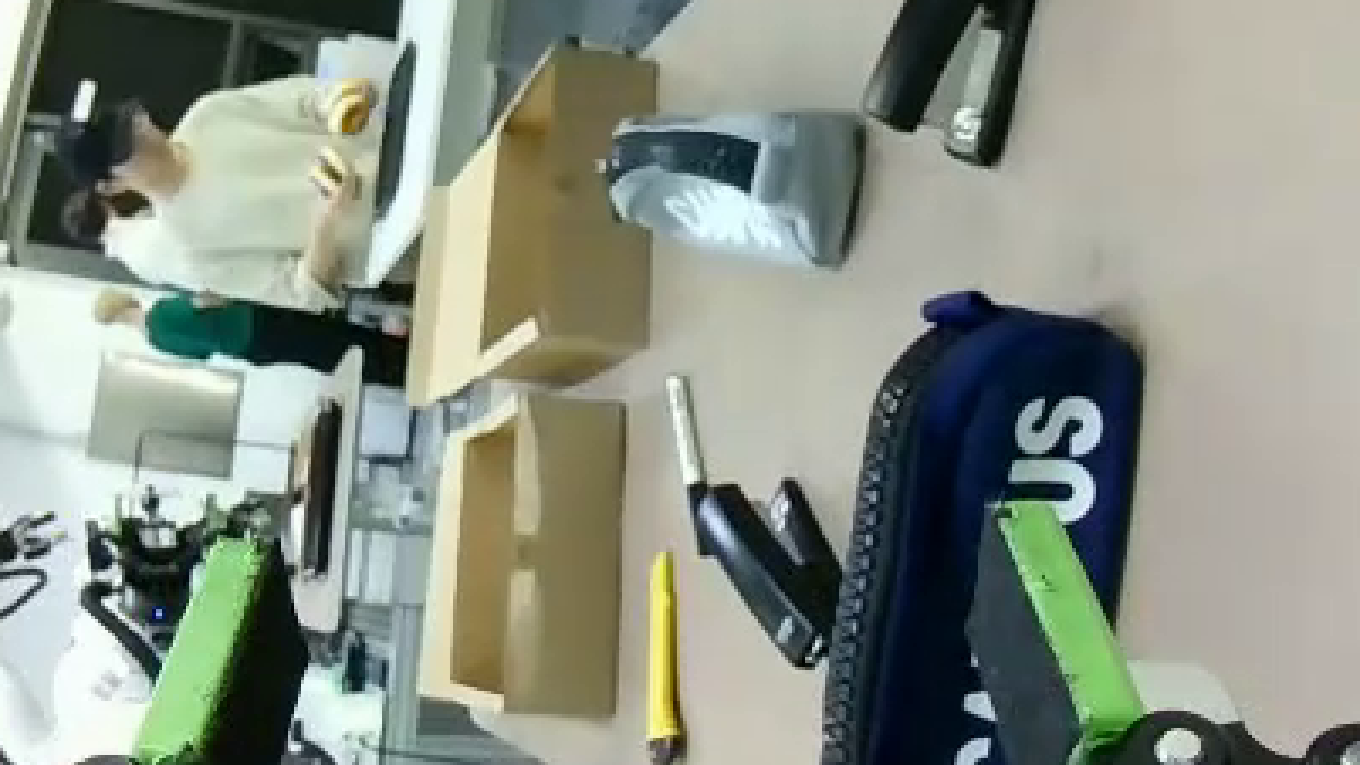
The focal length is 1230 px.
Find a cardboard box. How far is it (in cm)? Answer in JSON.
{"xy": [532, 499], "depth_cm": 90.0}
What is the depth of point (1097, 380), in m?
0.409
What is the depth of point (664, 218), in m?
0.811
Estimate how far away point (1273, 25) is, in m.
0.369
